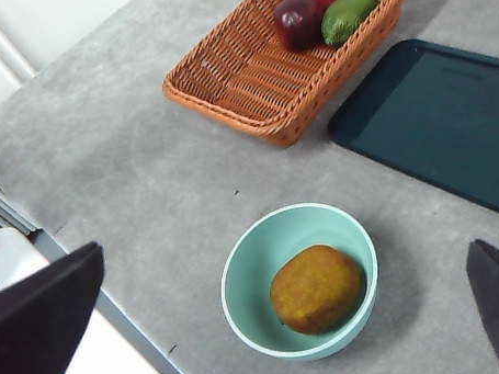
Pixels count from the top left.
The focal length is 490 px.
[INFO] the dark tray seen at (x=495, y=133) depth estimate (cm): 45.2
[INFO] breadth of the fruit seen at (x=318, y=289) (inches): 2.7
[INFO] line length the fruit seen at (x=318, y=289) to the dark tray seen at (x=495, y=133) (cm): 22.1
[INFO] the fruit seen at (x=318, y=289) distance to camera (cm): 36.3
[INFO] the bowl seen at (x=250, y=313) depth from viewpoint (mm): 379
